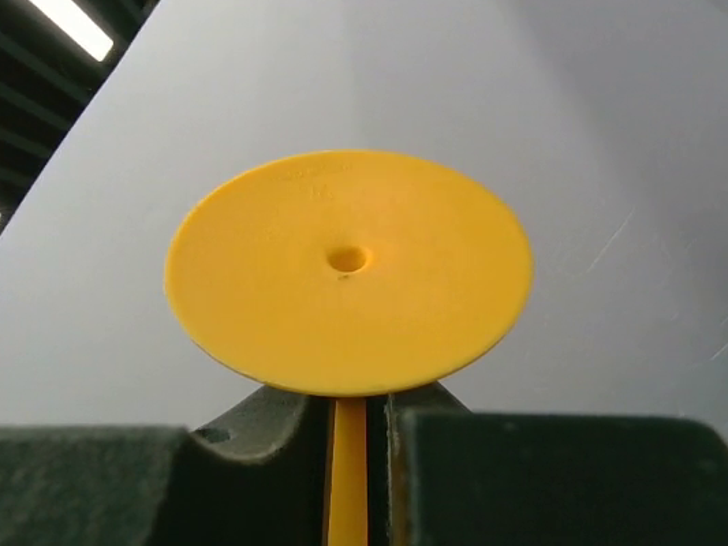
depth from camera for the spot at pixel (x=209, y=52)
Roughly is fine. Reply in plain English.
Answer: Depth: 25 inches.
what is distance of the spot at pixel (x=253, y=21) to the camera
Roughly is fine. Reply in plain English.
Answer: Its depth is about 25 inches.
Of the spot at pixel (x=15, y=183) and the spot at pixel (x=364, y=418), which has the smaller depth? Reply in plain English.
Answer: I'd say the spot at pixel (x=364, y=418).
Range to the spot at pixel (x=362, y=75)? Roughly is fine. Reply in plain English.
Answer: The camera is 25 inches from the spot at pixel (x=362, y=75).
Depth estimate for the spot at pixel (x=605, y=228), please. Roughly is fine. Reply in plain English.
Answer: The spot at pixel (x=605, y=228) sits about 25 inches away.
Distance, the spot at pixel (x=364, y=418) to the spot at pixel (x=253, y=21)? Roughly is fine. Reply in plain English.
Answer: About 25 inches apart.
